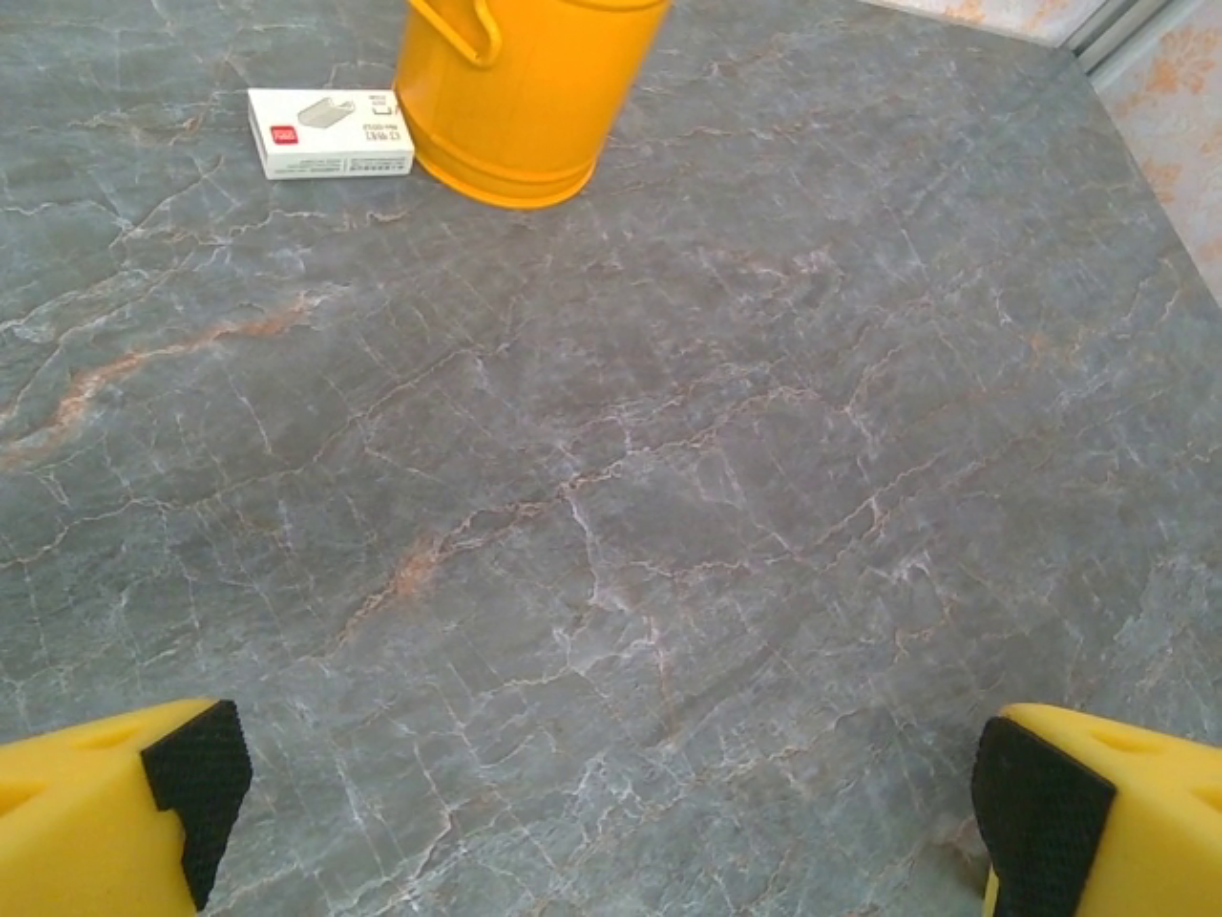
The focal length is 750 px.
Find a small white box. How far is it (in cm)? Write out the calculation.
Position in the image: (312, 132)
Edge pixels: (254, 133), (407, 133)
Apparent span = 407 - 254 = 153 px
Actual span ~ 5.5 cm
Distance from the camera = focal length * actual span / apparent span = 750 * 5.5 / 153 = 27.0 cm
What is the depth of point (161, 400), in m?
0.234
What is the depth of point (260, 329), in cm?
25.5
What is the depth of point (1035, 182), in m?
0.485
